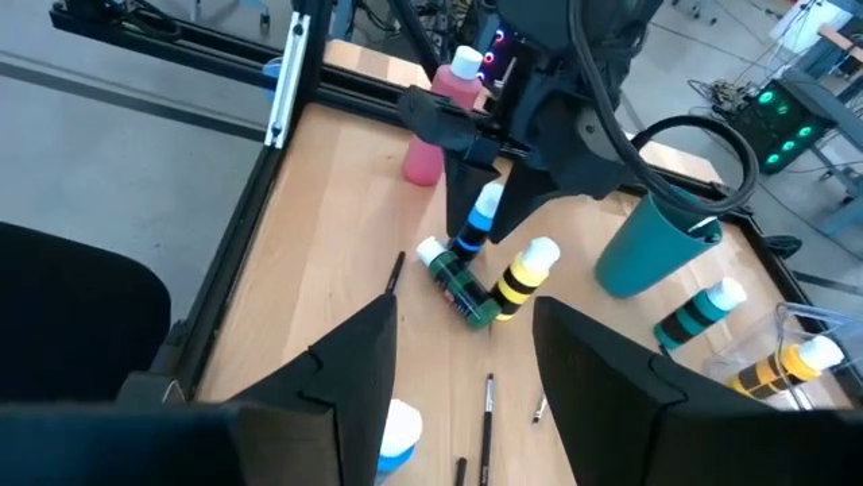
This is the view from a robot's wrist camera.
What width must the gripper clear to close on the green paint bottle at pixel (465, 292) (metres)? Round it. Answer: 0.03 m
Can I get the width of the yellow white-capped bottle at pixel (526, 274) (metres)? Round it. Answer: 0.03 m
wondering how long the green paint bottle at pixel (465, 292) is
Answer in metres. Round it. Answer: 0.10 m
How distant is the yellow white-capped bottle at pixel (526, 274) from the blue bottle at pixel (402, 429) (metres)? Round it. Answer: 0.19 m
